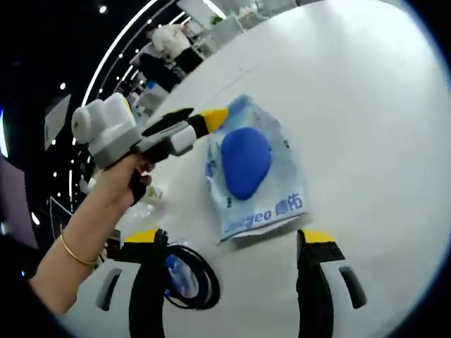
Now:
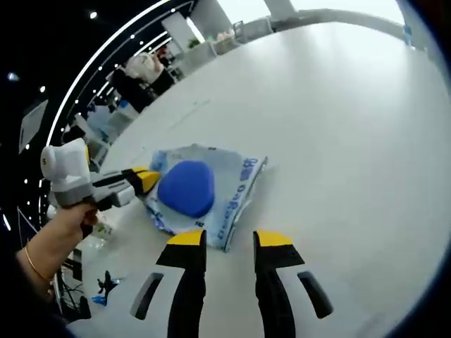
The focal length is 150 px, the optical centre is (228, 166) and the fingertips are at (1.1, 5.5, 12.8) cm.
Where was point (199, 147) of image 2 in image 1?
[255, 105]
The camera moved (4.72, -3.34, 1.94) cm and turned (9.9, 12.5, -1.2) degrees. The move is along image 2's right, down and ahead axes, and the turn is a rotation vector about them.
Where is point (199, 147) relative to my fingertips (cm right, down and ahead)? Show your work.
Match in image 1: (255, 105)
Lens distortion: too large to triangulate
Depth by eye ~ 20.5 cm
Right of the camera = (x - centre x) * depth / focal length = (199 - 228) * 20.5 / 150 = -4.0 cm
Down from the camera = (y - centre y) * depth / focal length = (147 - 166) * 20.5 / 150 = -2.6 cm
Offset = (right, down, depth) - fingertips = (-4.0, -2.6, 20.5) - (1.1, 5.5, 12.8) = (-5.1, -8.1, 7.7) cm
If I closed now, would that point be between the fingertips? no
